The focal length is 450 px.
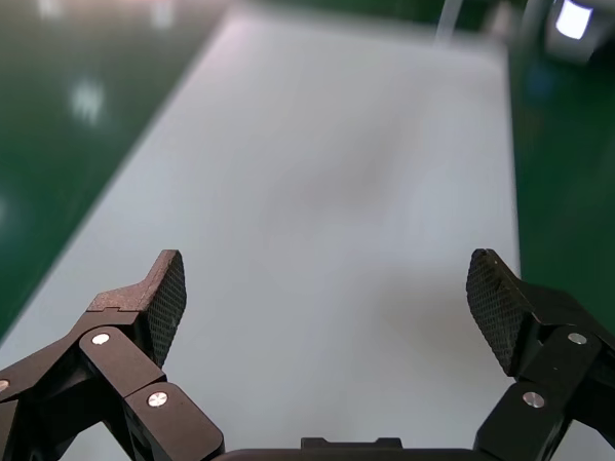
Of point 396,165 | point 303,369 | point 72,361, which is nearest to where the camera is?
point 72,361

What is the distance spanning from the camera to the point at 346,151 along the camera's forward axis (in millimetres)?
658

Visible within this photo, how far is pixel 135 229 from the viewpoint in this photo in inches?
21.33

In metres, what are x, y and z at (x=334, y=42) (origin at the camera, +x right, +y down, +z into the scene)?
(0.046, -0.336, 0.804)

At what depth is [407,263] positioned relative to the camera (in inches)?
22.16

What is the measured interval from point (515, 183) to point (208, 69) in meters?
0.505

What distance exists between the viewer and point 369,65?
0.777m

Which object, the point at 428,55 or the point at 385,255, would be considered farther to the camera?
the point at 428,55

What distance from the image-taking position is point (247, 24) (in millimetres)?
806

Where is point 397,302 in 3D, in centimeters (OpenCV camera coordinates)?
(10.6, 8.5, 53.2)

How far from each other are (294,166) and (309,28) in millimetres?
340

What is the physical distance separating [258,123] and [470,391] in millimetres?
457

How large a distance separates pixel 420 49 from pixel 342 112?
0.237m

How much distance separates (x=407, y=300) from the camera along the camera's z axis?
53.4 cm

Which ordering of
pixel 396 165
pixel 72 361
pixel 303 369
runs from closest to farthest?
pixel 72 361 < pixel 303 369 < pixel 396 165

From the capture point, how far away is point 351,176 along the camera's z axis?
632 mm

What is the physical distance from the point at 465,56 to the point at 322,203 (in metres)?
0.446

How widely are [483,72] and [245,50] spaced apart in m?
0.418

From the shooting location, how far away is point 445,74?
0.788 m

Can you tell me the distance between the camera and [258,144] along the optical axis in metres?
0.647

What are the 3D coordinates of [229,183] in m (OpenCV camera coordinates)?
(-0.106, -0.064, 0.601)

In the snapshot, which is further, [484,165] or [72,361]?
[484,165]
